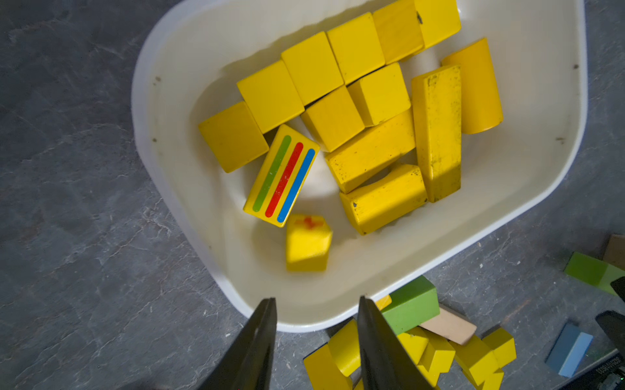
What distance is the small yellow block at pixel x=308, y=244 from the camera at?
14.8 centimetres.

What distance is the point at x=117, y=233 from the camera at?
15.2 centimetres.

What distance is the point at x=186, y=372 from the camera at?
18.1 centimetres.

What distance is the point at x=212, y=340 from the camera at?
18.2 centimetres.

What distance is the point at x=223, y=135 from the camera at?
12.7 centimetres.

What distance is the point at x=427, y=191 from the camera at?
17.9 centimetres.

